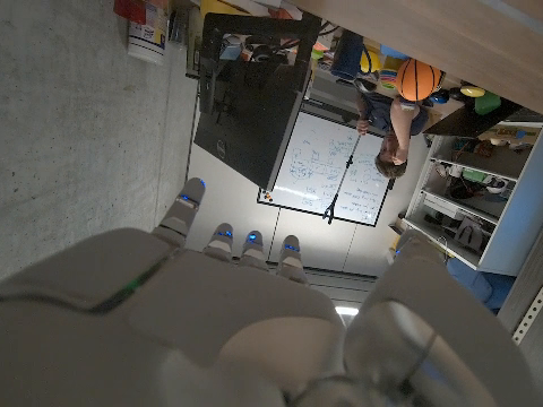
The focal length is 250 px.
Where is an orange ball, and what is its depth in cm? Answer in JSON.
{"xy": [417, 78], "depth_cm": 67.3}
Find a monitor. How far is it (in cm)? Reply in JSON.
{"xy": [247, 107], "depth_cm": 87.7}
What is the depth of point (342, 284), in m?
2.638
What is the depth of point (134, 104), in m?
0.973
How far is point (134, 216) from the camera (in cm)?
118.3
